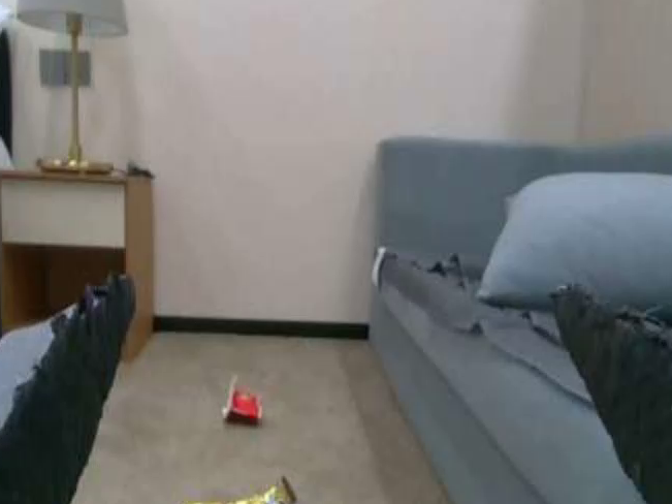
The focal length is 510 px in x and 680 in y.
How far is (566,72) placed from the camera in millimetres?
1961

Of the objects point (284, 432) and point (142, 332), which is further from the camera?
point (142, 332)

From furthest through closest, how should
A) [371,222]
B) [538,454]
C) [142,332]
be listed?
[371,222] → [142,332] → [538,454]

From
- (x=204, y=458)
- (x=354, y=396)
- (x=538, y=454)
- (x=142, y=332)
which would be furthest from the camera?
(x=142, y=332)

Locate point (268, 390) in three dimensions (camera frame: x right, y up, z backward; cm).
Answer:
(-19.3, -29.8, -140.4)

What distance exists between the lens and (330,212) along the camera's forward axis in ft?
6.25

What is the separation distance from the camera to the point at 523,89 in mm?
1950

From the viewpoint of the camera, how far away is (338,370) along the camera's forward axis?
1607 millimetres

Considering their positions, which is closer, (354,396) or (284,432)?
(284,432)

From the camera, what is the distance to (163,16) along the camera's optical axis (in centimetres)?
179.9

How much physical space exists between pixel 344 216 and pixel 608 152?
871mm

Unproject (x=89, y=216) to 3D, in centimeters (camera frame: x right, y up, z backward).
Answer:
(-74.7, 8.1, -146.7)

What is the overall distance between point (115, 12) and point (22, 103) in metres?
0.51

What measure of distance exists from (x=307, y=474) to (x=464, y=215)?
3.364ft

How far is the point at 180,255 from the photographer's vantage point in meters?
1.84

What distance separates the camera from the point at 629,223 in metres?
0.85

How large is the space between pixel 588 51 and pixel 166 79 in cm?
155.6

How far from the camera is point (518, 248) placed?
0.90 meters

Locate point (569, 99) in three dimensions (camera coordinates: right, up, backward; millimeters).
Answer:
(871, 425, -1969)

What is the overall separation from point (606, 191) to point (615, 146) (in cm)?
80.8

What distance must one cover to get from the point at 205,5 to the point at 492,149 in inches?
42.94

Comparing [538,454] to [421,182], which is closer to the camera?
[538,454]

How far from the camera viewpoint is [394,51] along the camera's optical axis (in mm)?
1892
